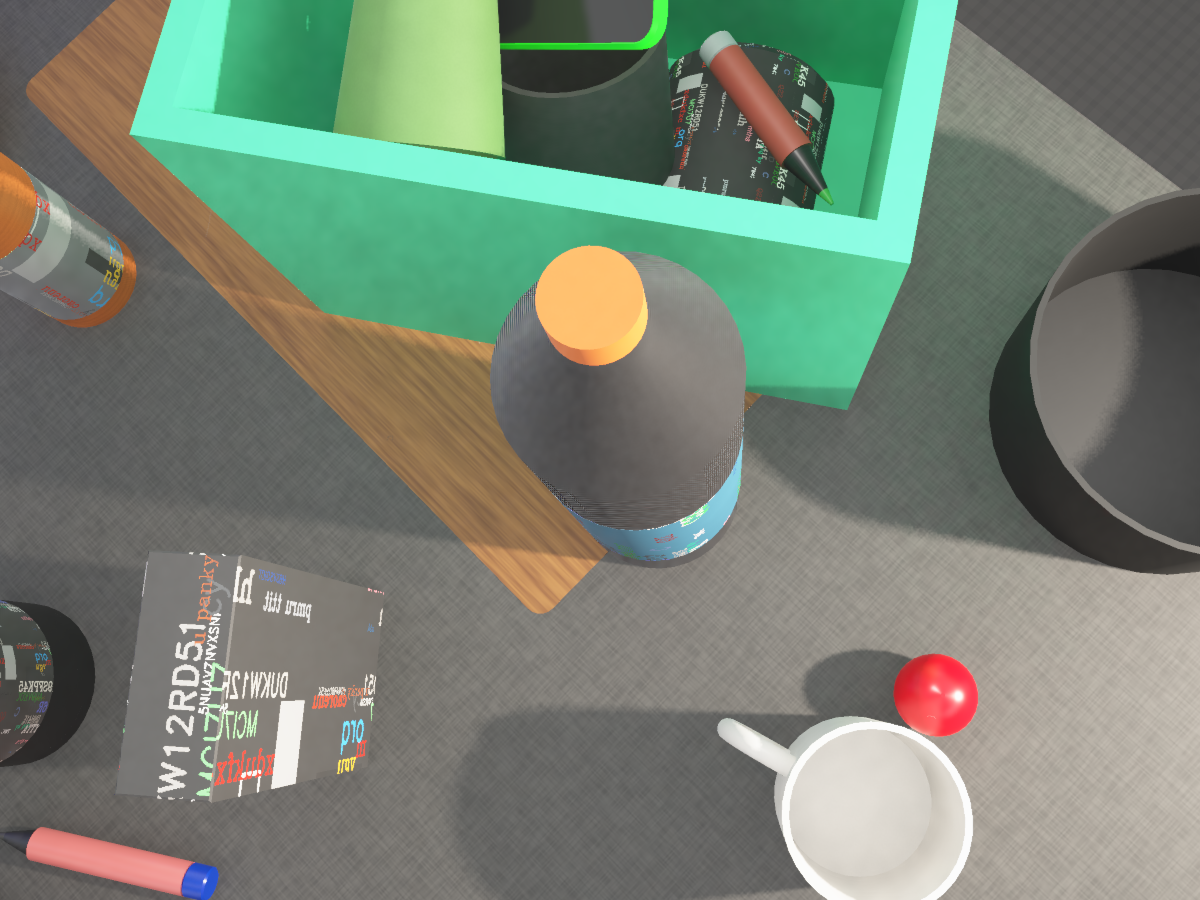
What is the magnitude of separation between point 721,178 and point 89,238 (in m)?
0.347

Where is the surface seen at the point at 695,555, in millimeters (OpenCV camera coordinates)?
(49, 55, 592)

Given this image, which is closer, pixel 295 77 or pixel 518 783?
pixel 295 77

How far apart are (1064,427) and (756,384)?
16.1 centimetres

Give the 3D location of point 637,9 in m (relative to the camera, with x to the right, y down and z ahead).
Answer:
(0.014, -0.168, 0.438)

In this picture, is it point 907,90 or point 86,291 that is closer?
point 907,90

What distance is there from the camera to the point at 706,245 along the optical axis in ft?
1.397

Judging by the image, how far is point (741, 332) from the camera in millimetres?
521

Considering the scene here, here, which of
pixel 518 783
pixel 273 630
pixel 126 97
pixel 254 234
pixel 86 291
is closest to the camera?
pixel 273 630

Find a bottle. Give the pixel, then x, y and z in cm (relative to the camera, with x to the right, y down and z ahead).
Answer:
(627, 401), at (0.8, -1.5, 34.6)

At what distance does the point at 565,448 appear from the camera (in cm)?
36.8

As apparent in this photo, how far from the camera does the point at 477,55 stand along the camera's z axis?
452 mm

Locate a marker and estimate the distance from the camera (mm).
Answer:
[763, 110], 536 mm

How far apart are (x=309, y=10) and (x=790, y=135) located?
0.767 feet

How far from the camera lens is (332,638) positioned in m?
0.544

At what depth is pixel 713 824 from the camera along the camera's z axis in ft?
1.904

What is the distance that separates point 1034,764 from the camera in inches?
22.41

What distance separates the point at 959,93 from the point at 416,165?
0.358m

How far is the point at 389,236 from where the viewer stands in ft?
1.632
